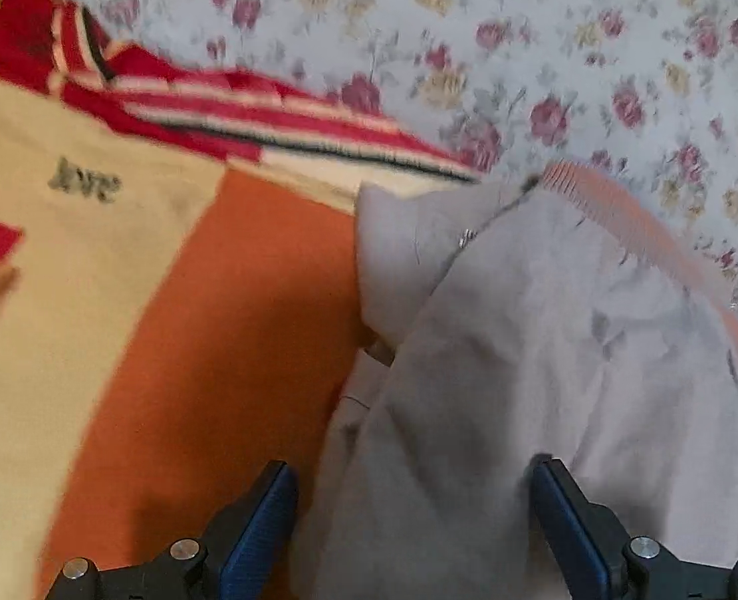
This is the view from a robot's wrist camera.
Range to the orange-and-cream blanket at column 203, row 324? Roughly 14.3 cm
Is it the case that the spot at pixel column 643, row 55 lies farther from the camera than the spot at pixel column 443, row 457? Yes
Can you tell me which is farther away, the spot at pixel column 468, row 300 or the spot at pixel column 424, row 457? The spot at pixel column 468, row 300
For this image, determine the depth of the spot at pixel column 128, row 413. Roughly 11.3 cm
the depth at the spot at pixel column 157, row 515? Roughly 9.7 cm
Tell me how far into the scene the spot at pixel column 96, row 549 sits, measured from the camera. Roughly 8.2 cm
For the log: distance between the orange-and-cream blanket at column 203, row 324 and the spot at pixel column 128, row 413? Roughly 4.3 cm
